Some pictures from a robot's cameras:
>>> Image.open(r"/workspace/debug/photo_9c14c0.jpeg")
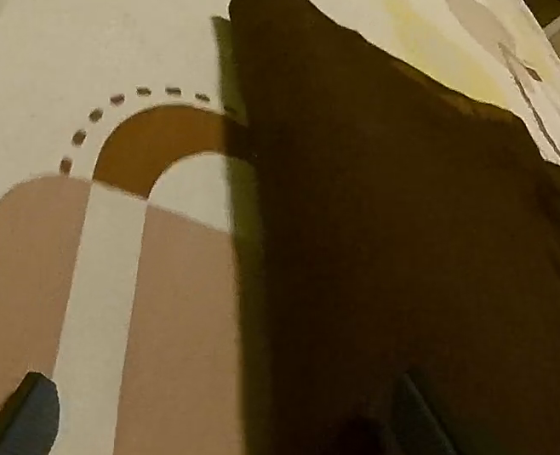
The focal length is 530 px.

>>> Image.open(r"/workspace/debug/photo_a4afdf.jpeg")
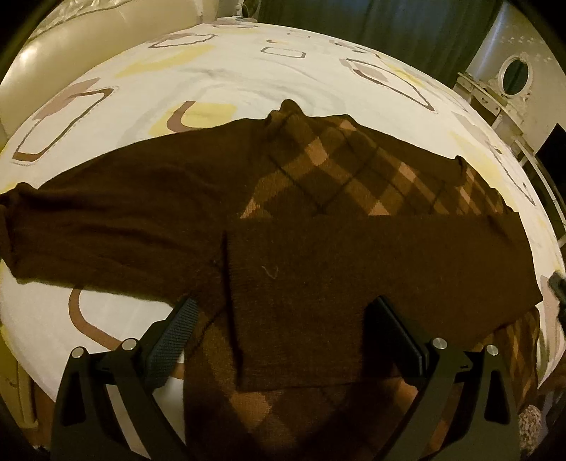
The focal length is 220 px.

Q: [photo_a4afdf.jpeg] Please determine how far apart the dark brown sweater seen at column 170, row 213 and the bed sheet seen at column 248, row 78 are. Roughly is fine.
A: 0.26 metres
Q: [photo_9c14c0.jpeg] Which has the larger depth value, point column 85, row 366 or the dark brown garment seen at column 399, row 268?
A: the dark brown garment seen at column 399, row 268
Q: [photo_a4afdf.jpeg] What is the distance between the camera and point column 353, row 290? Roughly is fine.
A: 0.11 metres
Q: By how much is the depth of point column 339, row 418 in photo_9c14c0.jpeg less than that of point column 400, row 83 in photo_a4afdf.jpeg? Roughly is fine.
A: 0.29 metres
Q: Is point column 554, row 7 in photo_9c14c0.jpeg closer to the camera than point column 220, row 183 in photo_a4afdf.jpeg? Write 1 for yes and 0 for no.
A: 0
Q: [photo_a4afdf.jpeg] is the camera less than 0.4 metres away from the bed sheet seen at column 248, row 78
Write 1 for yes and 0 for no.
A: 1
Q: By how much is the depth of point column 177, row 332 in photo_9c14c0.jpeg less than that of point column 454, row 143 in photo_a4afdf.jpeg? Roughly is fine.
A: 0.14 metres
